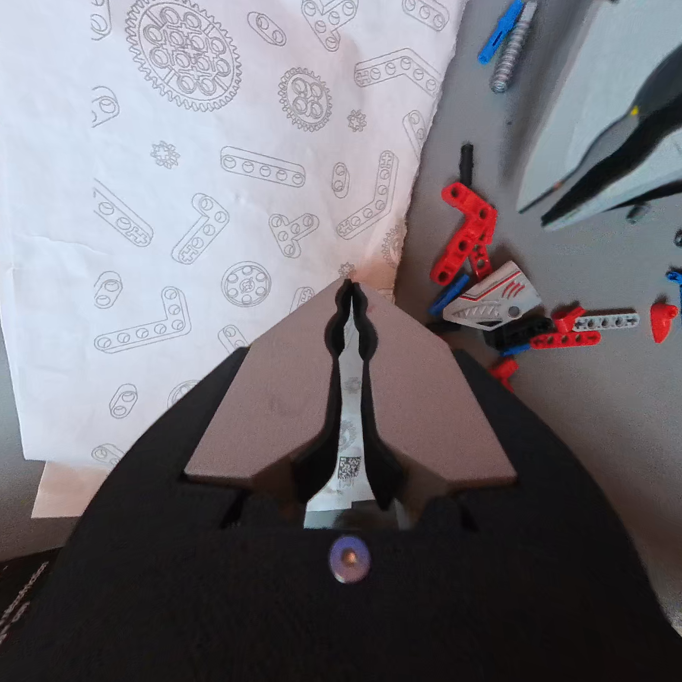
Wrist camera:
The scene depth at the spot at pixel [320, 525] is 18.7 centimetres.
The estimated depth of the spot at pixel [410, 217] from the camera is 14.8 centimetres.
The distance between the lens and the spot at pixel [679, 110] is 9.6 centimetres.
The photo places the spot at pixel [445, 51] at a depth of 12.9 centimetres.
